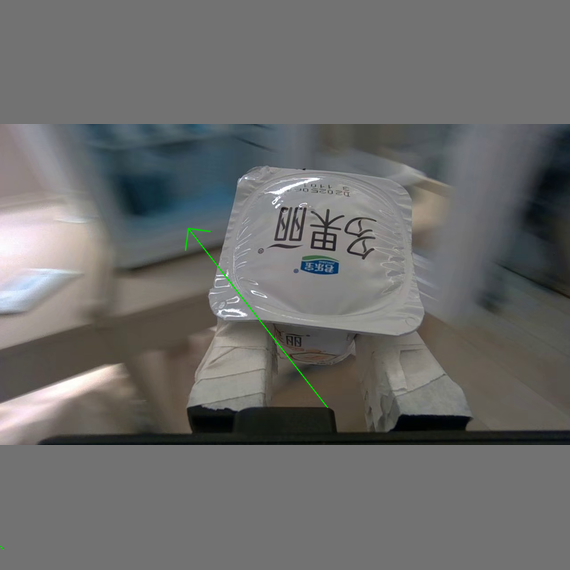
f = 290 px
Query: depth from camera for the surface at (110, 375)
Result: Approx. 69.1 centimetres
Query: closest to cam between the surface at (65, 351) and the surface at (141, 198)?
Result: The surface at (65, 351)
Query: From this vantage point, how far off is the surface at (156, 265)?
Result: Approx. 55.9 centimetres
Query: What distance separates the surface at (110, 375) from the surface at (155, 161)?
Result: Approx. 50.1 centimetres
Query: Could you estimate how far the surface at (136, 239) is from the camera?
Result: Approx. 53.9 centimetres
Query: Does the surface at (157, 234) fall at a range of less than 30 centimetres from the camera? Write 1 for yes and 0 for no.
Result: 0
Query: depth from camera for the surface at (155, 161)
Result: Approx. 59.3 centimetres
